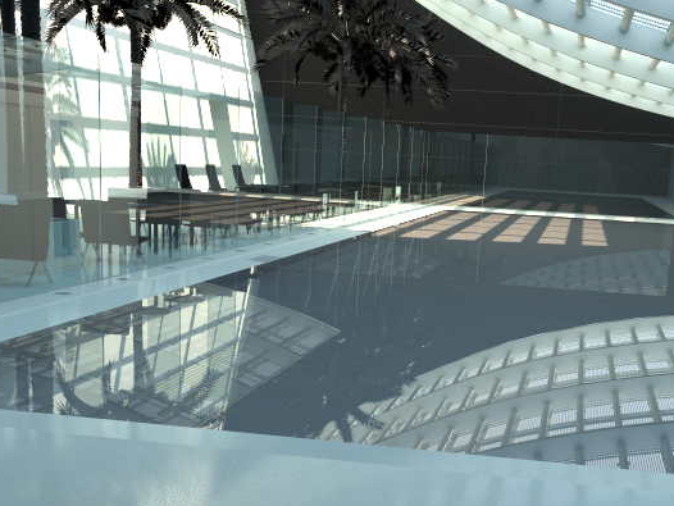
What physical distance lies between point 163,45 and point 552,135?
15.5 metres

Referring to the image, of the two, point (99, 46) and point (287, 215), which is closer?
point (287, 215)

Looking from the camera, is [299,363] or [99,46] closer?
[299,363]

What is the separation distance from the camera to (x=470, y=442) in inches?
275

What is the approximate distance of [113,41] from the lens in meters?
31.8

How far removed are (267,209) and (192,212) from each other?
421 centimetres

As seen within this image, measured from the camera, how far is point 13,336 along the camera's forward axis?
10120 millimetres

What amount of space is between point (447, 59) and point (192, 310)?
30181 mm

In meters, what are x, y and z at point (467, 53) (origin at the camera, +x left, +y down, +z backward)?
(-4.88, -7.27, -43.82)

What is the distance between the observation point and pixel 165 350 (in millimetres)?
9790

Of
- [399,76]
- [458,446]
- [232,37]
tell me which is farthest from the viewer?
[232,37]

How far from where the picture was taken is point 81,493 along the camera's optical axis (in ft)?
17.8

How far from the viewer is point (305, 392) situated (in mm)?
8292

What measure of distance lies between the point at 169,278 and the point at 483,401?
758 centimetres

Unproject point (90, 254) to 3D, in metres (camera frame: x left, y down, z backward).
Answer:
(2.99, 0.04, -14.00)

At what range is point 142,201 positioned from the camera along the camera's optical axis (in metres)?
15.6

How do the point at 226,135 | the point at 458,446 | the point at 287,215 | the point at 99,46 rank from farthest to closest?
the point at 99,46
the point at 287,215
the point at 226,135
the point at 458,446

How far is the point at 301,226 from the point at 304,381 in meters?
15.8

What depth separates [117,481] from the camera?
223 inches

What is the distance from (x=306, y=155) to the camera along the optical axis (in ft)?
80.6

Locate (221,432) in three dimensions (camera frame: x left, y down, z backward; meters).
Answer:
(0.73, 1.11, -6.95)

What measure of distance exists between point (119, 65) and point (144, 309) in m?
3.87

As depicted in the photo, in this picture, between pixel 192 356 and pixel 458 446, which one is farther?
pixel 192 356
